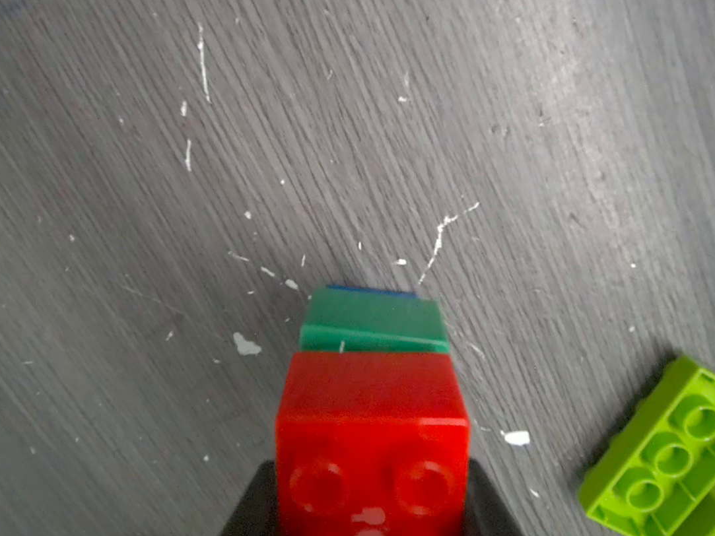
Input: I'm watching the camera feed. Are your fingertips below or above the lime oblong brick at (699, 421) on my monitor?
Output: In the frame, the fingertips are below the lime oblong brick at (699, 421).
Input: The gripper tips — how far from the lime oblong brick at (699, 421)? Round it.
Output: From the fingertips, the distance to the lime oblong brick at (699, 421) comes to 5 inches.
